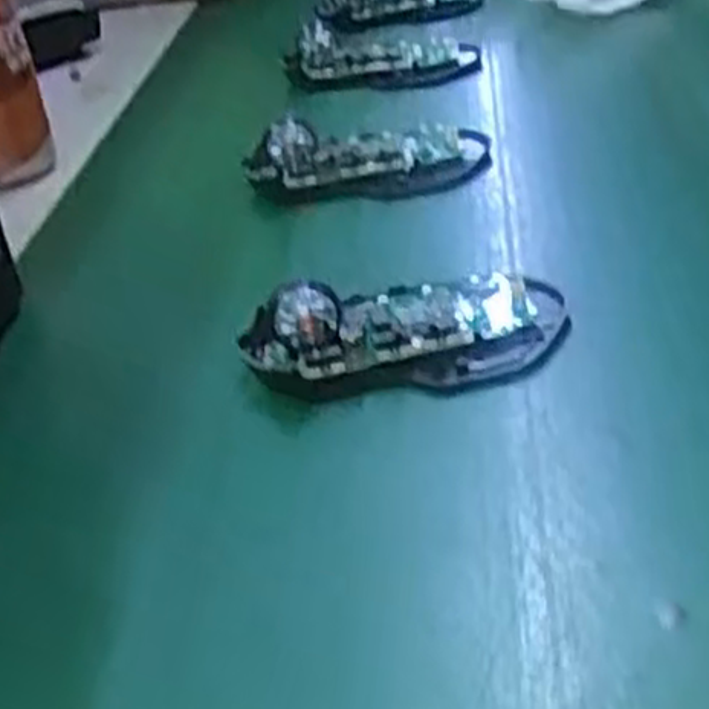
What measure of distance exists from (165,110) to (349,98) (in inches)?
4.68

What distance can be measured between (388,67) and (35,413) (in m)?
0.358

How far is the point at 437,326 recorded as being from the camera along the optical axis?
0.425m

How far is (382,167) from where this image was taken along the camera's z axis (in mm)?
590

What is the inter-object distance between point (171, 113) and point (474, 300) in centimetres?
36.7

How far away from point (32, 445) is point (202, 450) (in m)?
0.078

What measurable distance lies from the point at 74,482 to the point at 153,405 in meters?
0.040

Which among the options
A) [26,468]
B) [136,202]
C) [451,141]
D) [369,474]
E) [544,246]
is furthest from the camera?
[136,202]

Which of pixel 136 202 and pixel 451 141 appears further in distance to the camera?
pixel 136 202

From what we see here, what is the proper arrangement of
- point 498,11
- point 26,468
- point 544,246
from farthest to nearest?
1. point 498,11
2. point 544,246
3. point 26,468

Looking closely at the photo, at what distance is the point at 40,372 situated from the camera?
51.7 cm

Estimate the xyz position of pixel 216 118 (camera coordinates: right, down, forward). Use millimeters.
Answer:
(-82, -142, 734)

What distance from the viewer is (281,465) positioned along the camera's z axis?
0.404 m

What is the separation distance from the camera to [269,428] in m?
0.416

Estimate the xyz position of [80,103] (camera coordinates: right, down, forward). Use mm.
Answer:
(-184, -170, 836)

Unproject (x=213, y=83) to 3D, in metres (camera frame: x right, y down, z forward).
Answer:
(-0.088, -0.172, 0.774)

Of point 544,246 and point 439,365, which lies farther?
point 544,246

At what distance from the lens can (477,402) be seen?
403 millimetres

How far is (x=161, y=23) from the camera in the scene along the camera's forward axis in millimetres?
1017

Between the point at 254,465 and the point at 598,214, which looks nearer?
the point at 254,465

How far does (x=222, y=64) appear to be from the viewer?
798 millimetres

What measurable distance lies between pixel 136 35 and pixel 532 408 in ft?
2.249

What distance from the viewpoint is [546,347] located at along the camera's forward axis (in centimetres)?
42.6
